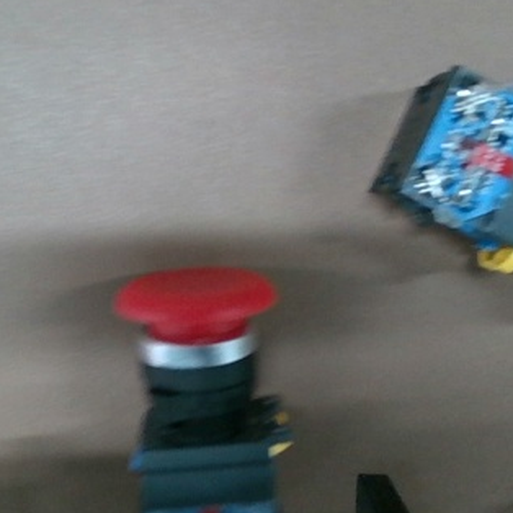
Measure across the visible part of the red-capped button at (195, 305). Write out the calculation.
Real span ~ 3.8 cm
Opposite edges: (116, 310), (273, 302)
Span in pixels = sqrt((273 - 116)**2 + (310 - 302)**2) = 157 px
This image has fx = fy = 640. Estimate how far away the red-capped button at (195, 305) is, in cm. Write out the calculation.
Depth = focal length * real span / span in pixels = 640 * 3.8 / 157 = 15.5 cm
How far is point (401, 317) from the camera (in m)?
0.178
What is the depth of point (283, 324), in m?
0.177
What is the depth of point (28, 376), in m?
0.173
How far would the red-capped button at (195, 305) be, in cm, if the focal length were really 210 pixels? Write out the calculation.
Depth = focal length * real span / span in pixels = 210 * 3.8 / 157 = 5.1 cm
